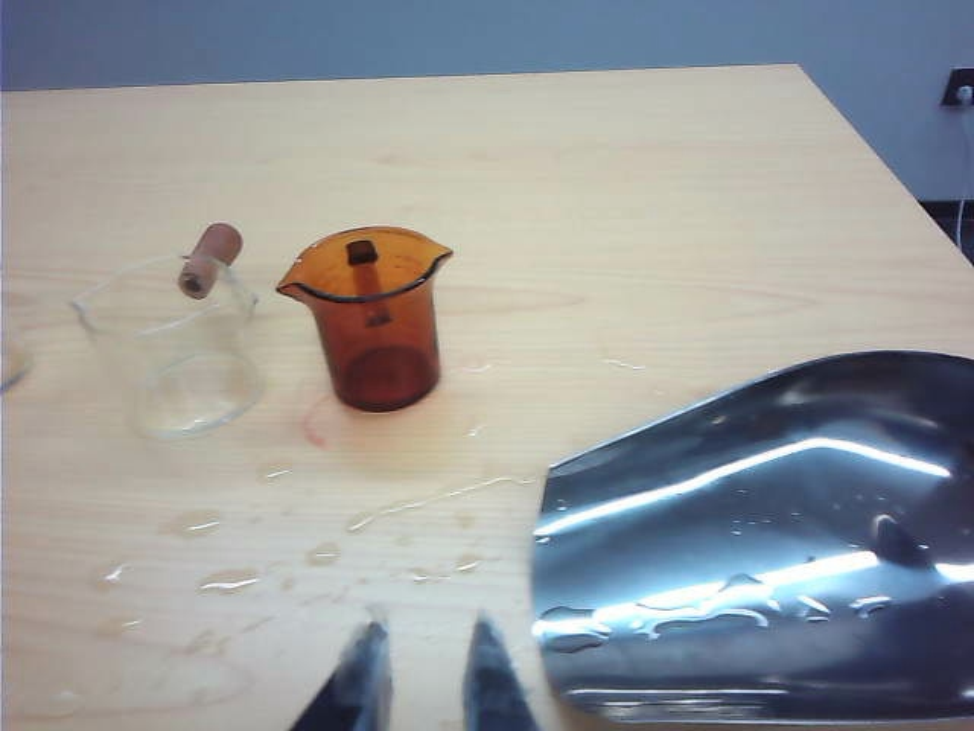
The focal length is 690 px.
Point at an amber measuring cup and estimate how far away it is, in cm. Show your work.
Location: (362, 280)
Edges: (351, 404), (368, 227)
Span in pixels = √((368 - 351)² + (404 - 227)²) = 178 px
Physical span ≈ 7.8 cm
Distance from the camera = focal length × physical span / span in pixels = 690 × 7.8 / 178 = 30.2 cm
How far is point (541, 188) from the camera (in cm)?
46.6
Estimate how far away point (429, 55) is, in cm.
164.2
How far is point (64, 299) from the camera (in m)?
0.39
